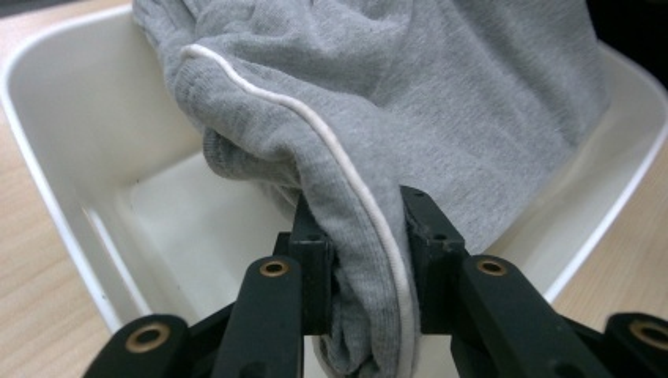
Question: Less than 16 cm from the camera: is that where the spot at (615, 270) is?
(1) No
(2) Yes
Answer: 1

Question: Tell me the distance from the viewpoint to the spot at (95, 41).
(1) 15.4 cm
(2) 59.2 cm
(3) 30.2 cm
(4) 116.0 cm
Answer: 1

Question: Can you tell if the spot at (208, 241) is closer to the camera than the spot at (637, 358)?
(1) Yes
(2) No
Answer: 2

